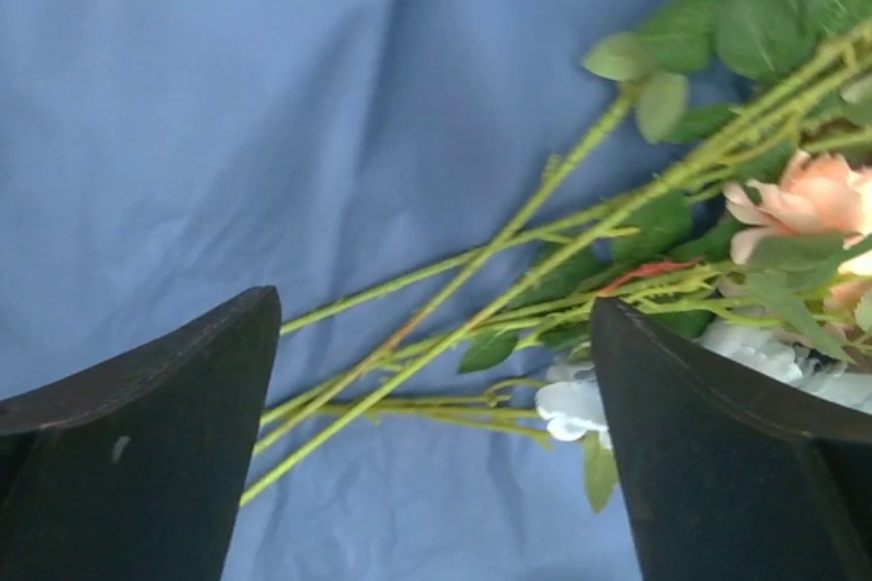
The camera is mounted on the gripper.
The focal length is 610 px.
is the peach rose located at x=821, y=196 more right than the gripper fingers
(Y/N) Y
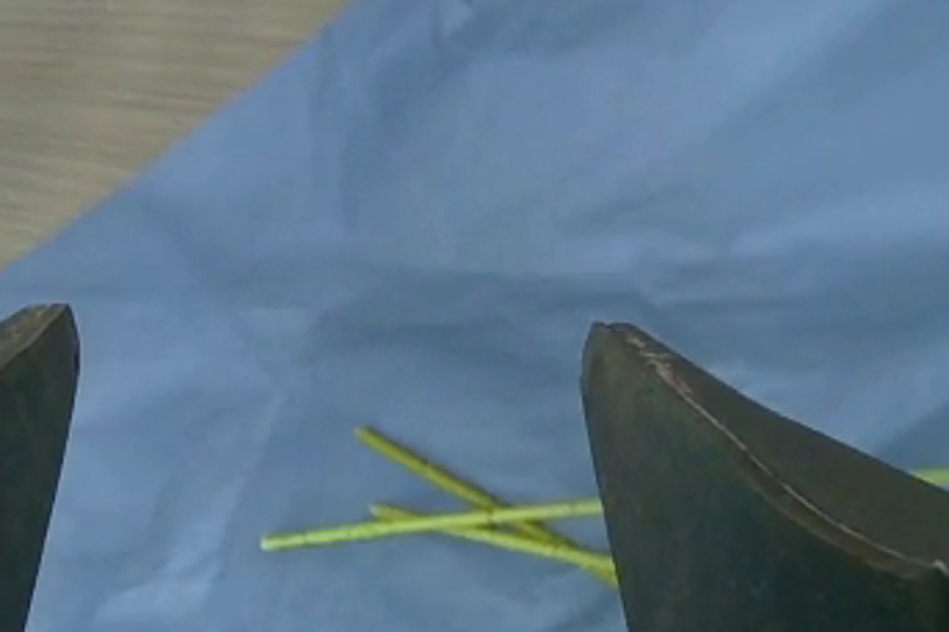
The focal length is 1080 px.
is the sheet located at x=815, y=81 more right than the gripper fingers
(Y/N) Y
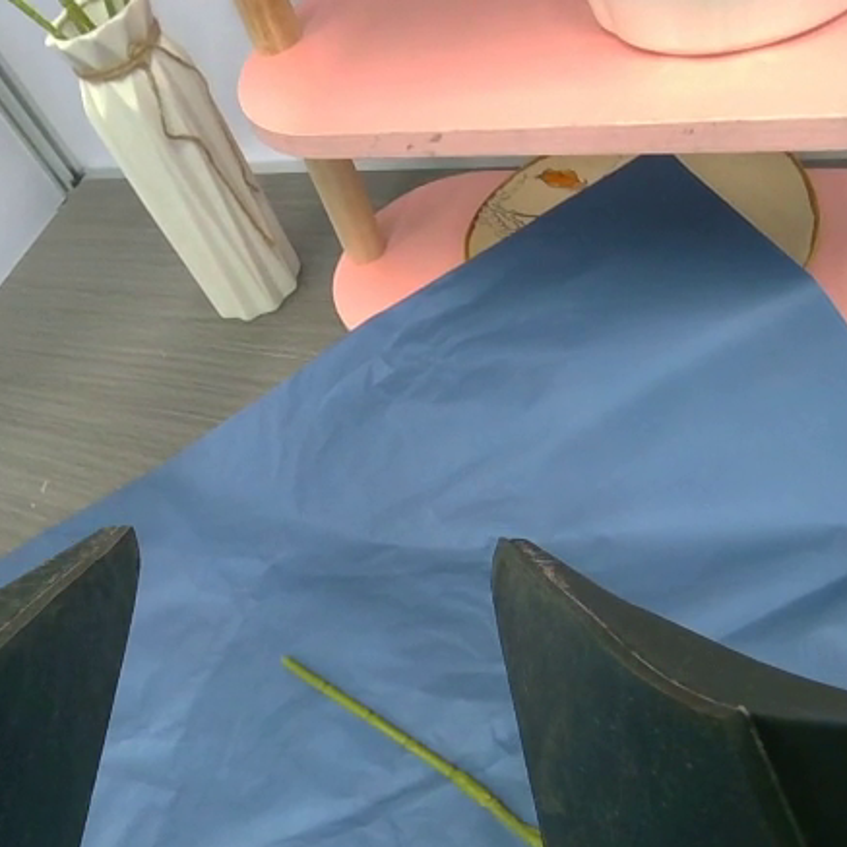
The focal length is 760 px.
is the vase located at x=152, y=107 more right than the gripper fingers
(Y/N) N
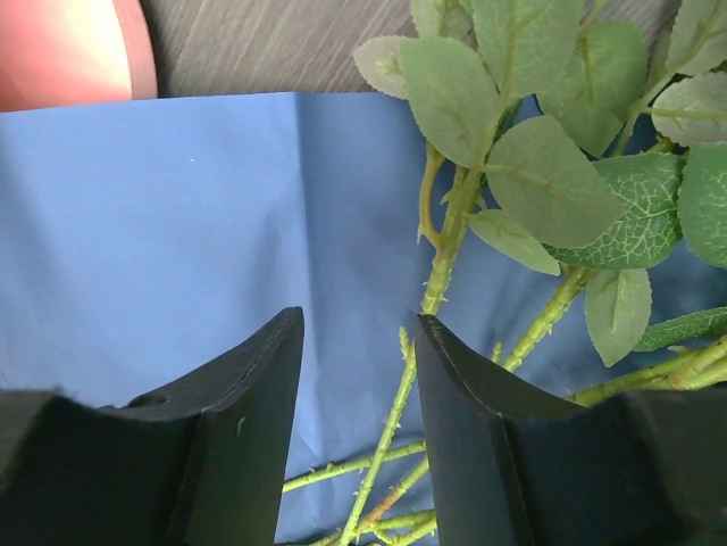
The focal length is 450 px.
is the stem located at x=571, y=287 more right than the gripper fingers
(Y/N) Y
